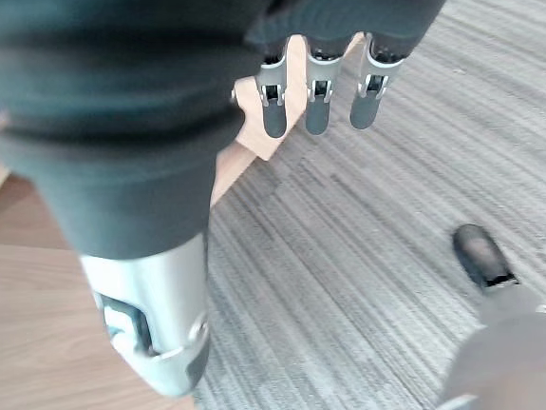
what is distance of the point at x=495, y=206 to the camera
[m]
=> 0.563
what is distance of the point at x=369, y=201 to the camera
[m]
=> 0.645
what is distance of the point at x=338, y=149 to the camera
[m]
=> 0.698
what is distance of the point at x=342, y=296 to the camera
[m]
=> 0.633
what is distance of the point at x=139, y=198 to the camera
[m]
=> 0.056
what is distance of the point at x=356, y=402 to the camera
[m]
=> 0.582
